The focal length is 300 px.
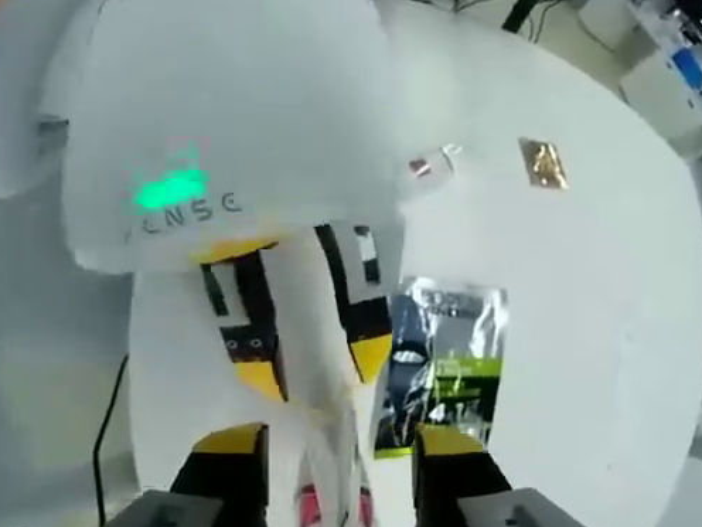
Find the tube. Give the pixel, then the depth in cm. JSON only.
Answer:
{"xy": [320, 380], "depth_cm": 23.1}

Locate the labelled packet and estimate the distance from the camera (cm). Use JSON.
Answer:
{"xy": [439, 374], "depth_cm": 23.5}

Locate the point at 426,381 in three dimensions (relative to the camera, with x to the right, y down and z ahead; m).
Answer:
(0.064, 0.098, 0.233)

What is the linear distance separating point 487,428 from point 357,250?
0.237 m

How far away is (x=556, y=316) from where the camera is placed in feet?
0.859

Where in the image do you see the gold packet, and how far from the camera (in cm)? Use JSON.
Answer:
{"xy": [544, 163], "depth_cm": 29.2}

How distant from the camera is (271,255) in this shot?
246 millimetres

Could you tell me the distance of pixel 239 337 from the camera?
12.2cm

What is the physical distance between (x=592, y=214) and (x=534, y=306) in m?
0.170

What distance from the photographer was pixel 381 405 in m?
0.232

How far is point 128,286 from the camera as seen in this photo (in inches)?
9.02

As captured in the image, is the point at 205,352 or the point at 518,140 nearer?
the point at 205,352

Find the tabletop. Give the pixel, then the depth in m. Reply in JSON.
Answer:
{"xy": [588, 293], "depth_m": 0.271}

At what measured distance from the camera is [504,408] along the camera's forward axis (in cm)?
24.0

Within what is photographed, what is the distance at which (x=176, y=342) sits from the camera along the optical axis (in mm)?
225

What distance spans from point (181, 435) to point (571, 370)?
40.8cm

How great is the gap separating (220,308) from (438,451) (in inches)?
3.88

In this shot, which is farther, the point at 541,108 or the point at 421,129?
the point at 541,108

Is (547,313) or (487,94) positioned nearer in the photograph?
(547,313)

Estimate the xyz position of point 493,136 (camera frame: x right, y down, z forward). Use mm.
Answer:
(160, -147, 292)

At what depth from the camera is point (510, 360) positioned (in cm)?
24.9
